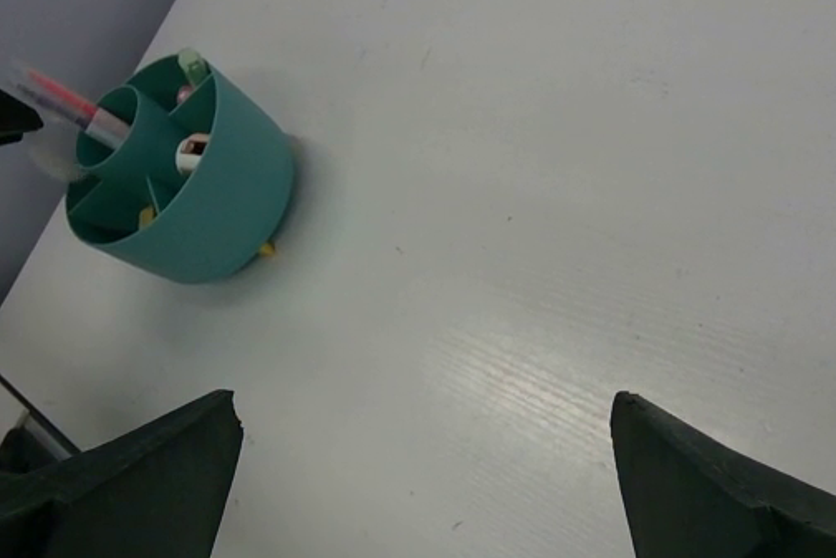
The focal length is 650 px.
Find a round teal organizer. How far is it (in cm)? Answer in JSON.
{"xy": [214, 214], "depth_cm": 41.9}
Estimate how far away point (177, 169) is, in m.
0.428
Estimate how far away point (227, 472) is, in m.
0.143
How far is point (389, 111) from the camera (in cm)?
46.9
